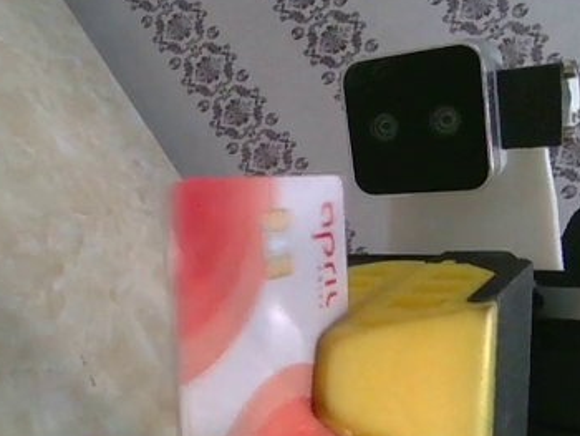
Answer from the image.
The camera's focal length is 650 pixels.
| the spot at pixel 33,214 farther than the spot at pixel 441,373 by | 29.0 cm |
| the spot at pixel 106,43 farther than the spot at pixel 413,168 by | 57.0 cm |
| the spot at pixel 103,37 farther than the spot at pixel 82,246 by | 32.7 cm |
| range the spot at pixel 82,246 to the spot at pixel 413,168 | 30.5 cm |
